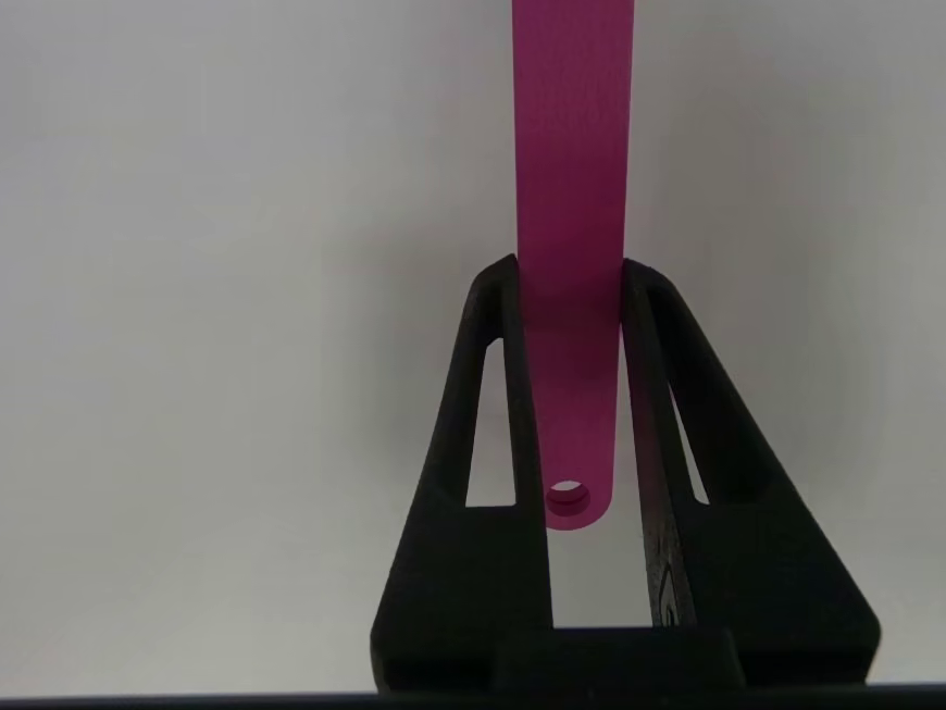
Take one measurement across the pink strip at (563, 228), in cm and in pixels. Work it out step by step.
True size ≈ 1.8 cm
Edge pixels: (518, 228), (623, 228)
Size in pixels = 623 − 518 = 105 px
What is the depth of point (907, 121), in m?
0.160
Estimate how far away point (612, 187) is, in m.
0.118
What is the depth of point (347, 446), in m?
0.174
